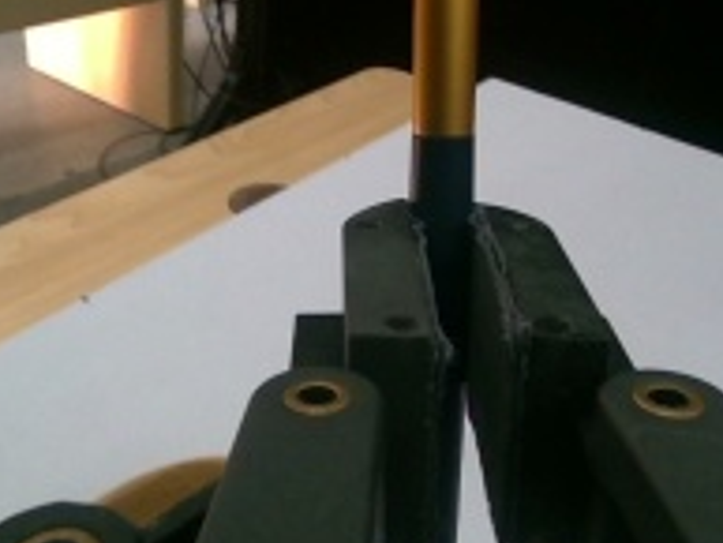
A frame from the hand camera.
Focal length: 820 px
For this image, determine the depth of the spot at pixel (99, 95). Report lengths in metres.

2.030

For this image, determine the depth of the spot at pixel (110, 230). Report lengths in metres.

0.428

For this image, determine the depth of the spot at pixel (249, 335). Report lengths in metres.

0.348

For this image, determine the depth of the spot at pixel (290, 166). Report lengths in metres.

0.503

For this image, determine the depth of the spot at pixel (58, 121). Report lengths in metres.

1.955

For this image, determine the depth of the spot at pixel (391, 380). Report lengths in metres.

0.080

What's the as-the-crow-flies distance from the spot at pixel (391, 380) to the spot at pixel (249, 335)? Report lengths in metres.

0.273

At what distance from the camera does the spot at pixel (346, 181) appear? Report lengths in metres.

0.468

